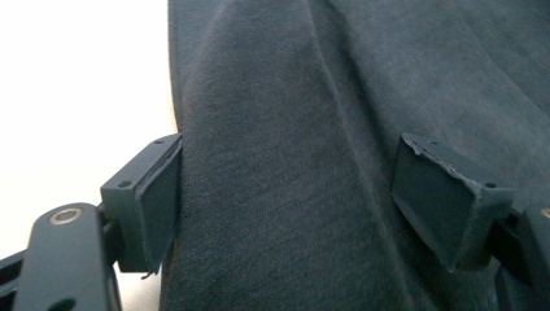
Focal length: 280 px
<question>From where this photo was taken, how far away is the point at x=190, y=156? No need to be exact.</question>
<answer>~100 mm</answer>
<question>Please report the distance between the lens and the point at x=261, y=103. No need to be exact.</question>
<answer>~121 mm</answer>
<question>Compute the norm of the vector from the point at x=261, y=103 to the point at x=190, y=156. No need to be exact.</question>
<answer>~40 mm</answer>
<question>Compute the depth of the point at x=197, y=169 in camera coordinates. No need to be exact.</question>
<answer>~99 mm</answer>
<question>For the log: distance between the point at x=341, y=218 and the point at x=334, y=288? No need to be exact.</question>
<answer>~22 mm</answer>
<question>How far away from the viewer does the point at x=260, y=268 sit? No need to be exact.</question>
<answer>~86 mm</answer>
